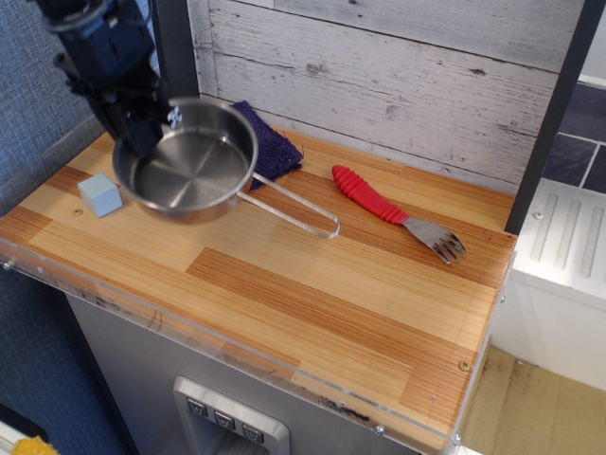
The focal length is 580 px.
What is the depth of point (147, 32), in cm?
38.1
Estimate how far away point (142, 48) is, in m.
0.382
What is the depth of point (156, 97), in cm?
37.8
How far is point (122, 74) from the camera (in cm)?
36.9
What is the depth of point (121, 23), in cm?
36.2
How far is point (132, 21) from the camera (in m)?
0.368
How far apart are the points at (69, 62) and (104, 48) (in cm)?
4.9
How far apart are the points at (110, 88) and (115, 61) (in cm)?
3.2
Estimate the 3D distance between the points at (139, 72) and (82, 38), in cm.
3.8
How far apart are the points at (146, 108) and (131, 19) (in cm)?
5.6
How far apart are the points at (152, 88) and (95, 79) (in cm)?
4.6
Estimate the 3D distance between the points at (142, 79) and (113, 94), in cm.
4.0
